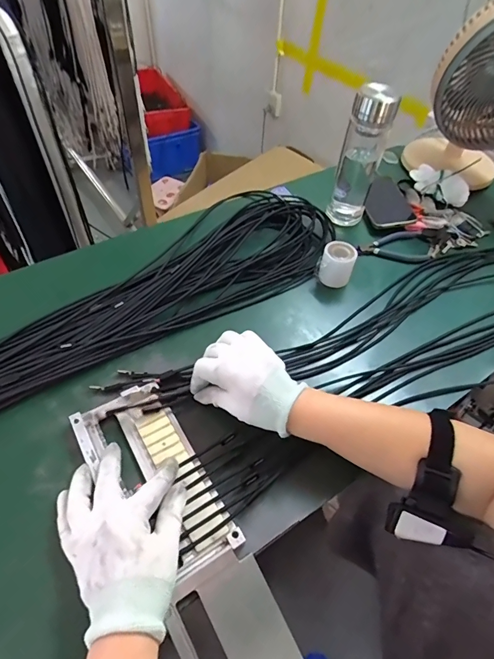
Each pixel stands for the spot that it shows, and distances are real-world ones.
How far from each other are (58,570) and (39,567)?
0.055 feet

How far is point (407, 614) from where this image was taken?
15.92 inches

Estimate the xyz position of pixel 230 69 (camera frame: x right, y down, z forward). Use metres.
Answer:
(-0.071, -1.115, 1.665)

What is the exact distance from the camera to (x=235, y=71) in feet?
5.372

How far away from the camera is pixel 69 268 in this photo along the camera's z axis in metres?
0.634

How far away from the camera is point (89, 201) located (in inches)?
68.18

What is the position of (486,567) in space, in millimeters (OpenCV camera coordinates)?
(228, 227, 370)

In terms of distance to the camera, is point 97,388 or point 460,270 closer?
point 97,388

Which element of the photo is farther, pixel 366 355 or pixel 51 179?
pixel 51 179

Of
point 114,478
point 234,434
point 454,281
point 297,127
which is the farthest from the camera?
point 297,127

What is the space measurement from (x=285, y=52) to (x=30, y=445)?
4.888 ft

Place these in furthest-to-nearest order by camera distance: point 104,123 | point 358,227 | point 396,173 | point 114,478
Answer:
point 104,123, point 396,173, point 358,227, point 114,478

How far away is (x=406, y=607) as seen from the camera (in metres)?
0.406

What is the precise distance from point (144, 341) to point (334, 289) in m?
0.290

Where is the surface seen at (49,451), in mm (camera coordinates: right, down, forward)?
(-211, 130, 413)

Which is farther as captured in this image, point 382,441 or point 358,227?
point 358,227

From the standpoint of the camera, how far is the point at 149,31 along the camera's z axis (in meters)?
1.948

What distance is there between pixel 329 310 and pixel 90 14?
82.7 cm

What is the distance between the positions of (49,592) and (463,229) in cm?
75.7

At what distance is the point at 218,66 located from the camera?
1716 millimetres

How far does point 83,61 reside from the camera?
0.914m

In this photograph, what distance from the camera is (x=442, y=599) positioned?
1.229 feet

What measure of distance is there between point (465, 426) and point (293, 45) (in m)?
1.414
